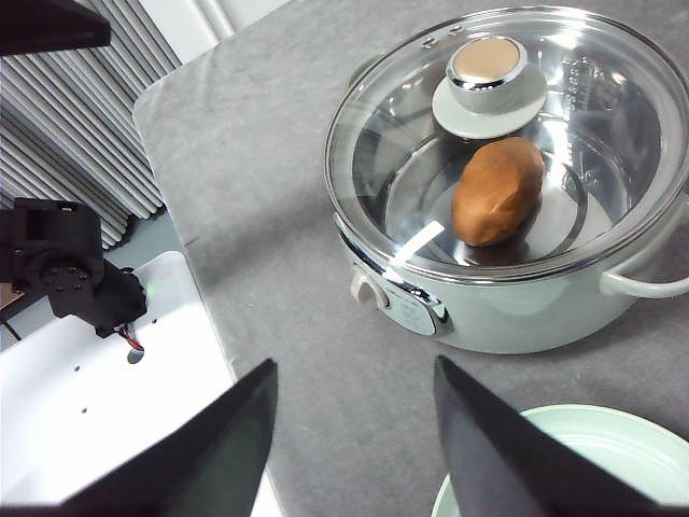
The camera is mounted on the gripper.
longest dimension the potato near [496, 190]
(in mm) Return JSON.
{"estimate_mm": 90}
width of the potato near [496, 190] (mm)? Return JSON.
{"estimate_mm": 63}
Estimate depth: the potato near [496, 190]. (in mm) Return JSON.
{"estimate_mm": 351}
